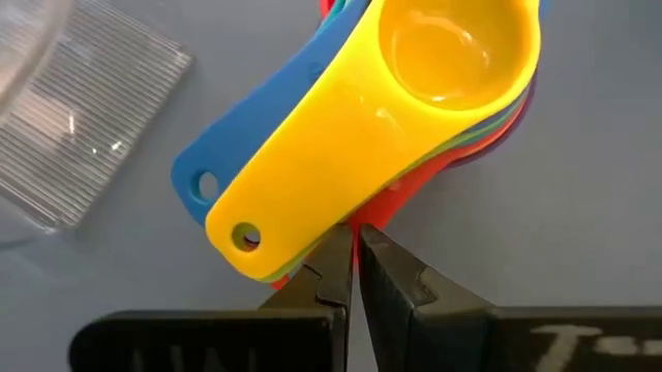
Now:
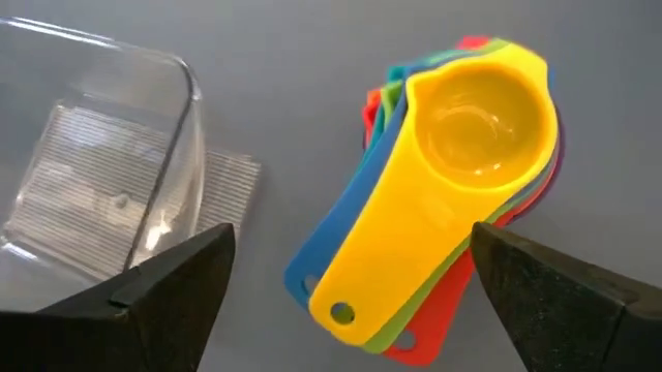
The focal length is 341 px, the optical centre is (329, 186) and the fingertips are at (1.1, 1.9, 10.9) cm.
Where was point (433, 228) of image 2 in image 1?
[377, 142]
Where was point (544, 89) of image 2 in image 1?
[535, 16]
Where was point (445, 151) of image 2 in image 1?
[408, 58]
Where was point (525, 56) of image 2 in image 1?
out of view
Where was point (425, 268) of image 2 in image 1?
[357, 192]
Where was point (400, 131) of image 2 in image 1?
[363, 15]
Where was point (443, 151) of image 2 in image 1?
[406, 57]
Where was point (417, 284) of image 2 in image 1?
[342, 212]
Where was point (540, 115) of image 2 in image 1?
[524, 42]
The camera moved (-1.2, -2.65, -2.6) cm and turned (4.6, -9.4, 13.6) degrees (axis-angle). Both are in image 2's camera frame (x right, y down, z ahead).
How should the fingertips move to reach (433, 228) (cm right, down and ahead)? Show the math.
In image 1: (377, 142)
Lens distortion: small
Without the rotation = (377, 142) rotated by (-4.6, 9.4, -13.6) degrees = (426, 151)
Parallax in y = 151 - 228 = -77 px
Pixels from centre = 151 - 186 = -35 px
Depth = (focal length * move down - pixels from centre * move ahead) / parallax = (341 * (-2.65) - (-35) * (-2.6)) / (-77) = (-903.65 - 91) / (-77) = -994.65 / (-77) = 12.9 cm
Right of the camera = (x - centre x) * depth / focal length = (433 - 329) * 12.9 / 341 = 3.9 cm
Down from the camera = (y - centre y) * depth / focal length = (228 - 186) * 12.9 / 341 = 1.6 cm
From the fingertips = (right, down, depth) - fingertips = (3.9, 1.6, 12.9) - (1.1, 1.9, 10.9) = (2.8, -0.3, 2.0) cm
Would the fingertips close on that exact spot? no
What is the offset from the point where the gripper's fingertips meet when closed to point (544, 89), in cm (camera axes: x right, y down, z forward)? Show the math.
In image 1: (535, 16)
Lens distortion: small
Without the rotation = (535, 16) rotated by (-4.6, 9.4, -13.6) degrees = (560, -20)
Parallax in y = -20 - 89 = -109 px
Pixels from centre = -20 - 186 = -206 px
Depth = (focal length * move down - pixels from centre * move ahead) / parallax = (341 * (-2.65) - (-206) * (-2.6)) / (-109) = (-903.65 - 535.6) / (-109) = -1439.25 / (-109) = 13.2 cm
Right of the camera = (x - centre x) * depth / focal length = (544 - 329) * 13.2 / 341 = 8.3 cm
Down from the camera = (y - centre y) * depth / focal length = (89 - 186) * 13.2 / 341 = -3.8 cm
From the fingertips = (right, down, depth) - fingertips = (8.3, -3.8, 13.2) - (1.1, 1.9, 10.9) = (7.2, -5.7, 2.3) cm
Would the fingertips close on that exact spot? no
